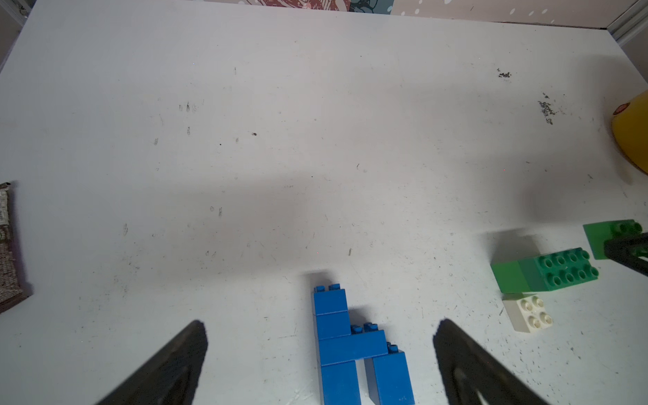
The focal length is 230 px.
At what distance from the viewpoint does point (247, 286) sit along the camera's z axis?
0.25m

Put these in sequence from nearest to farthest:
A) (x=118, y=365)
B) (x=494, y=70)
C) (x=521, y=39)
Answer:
(x=118, y=365) → (x=494, y=70) → (x=521, y=39)

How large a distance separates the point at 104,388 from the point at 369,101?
1.418 ft

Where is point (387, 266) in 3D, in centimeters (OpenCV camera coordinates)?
(7.5, 7.0, 28.0)

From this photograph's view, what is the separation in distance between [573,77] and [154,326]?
774 mm

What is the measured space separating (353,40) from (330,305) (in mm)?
407

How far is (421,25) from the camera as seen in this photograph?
452 mm

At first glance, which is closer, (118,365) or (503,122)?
(118,365)

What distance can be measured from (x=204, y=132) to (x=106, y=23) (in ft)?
0.81

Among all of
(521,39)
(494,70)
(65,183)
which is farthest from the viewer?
(521,39)

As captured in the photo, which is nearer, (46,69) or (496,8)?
(46,69)

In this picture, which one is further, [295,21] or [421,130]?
[295,21]

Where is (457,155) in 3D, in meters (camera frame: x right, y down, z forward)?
(0.199, -0.067, 0.353)

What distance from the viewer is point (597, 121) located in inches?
16.72

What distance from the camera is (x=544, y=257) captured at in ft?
0.81

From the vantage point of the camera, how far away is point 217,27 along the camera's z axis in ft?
1.23

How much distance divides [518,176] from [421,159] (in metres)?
0.15

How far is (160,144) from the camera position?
0.29 m

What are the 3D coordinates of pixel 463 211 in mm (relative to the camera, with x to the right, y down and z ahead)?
(188, 11, 321)

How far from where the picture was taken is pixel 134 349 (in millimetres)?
219

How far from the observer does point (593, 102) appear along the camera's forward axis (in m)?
0.44

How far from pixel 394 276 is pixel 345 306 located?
0.262ft

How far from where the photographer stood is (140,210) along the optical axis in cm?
26.1
